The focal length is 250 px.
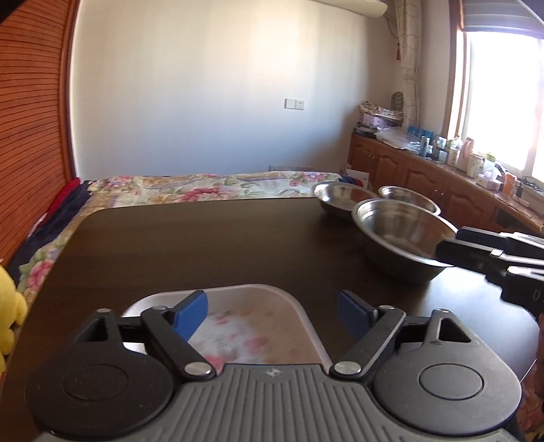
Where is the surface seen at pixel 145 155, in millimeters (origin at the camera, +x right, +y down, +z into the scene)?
(-1052, -651, 1769)

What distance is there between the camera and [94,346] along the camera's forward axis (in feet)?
0.198

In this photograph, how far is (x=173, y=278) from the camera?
0.260m

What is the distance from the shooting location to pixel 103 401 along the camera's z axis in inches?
1.61

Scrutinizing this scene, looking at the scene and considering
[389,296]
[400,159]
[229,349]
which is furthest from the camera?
[400,159]

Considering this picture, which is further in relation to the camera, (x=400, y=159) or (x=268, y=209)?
(x=400, y=159)

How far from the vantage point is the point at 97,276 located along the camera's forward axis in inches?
9.50

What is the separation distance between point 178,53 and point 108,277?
6.359 feet

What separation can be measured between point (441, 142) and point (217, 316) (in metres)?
1.906

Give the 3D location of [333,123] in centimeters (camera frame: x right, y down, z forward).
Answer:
(49.5, -98.3, 202.1)

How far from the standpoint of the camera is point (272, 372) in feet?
0.202

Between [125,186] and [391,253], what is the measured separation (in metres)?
1.225

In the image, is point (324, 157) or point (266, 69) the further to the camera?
point (324, 157)

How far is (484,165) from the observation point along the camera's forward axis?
3.630 feet

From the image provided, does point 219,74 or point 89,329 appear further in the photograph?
point 219,74

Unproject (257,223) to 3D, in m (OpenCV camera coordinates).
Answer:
(-0.029, -0.020, 0.381)

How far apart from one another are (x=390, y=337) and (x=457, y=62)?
213.8 centimetres

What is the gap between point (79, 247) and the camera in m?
0.282

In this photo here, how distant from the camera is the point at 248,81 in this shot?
169.5 cm

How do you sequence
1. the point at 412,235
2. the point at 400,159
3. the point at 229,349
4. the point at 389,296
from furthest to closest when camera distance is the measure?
the point at 400,159
the point at 412,235
the point at 389,296
the point at 229,349

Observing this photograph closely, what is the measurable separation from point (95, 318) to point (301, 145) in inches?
85.19

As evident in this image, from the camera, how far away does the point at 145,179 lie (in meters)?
1.212

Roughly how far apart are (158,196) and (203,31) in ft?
4.624
